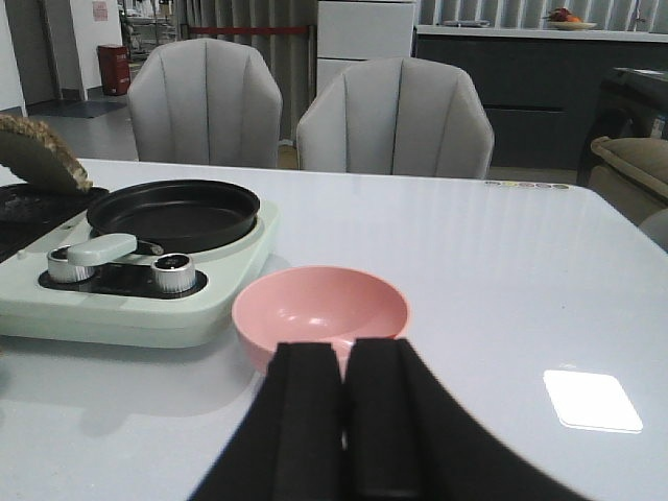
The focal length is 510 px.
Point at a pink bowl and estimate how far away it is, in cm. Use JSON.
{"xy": [332, 305], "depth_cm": 43.8}
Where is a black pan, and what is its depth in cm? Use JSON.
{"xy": [186, 216], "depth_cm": 55.1}
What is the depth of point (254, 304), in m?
0.400
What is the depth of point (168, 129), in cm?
173.2
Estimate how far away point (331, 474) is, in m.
0.073
